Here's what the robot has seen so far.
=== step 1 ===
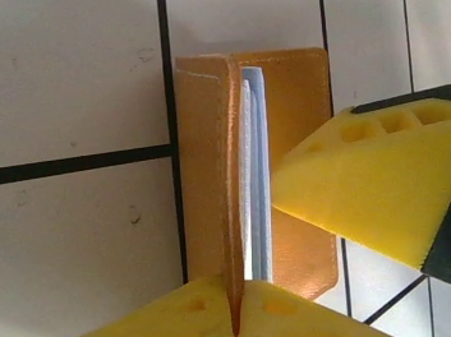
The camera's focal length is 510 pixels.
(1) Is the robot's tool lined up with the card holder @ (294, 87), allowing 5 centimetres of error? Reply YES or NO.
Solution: YES
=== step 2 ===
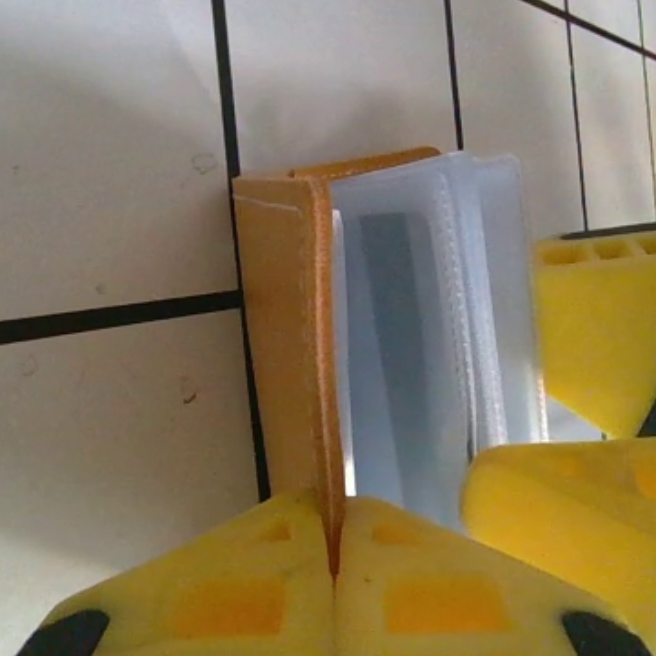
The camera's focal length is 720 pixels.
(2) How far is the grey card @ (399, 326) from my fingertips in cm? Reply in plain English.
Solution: Straight-line range from the fingertips to the grey card @ (399, 326): 3.7 centimetres.
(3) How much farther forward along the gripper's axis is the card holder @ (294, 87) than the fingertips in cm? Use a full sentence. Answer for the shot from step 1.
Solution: Ignoring sideways offset, the card holder @ (294, 87) is ahead of the fingertips along the gripper's pointing direction by 10.2 centimetres.
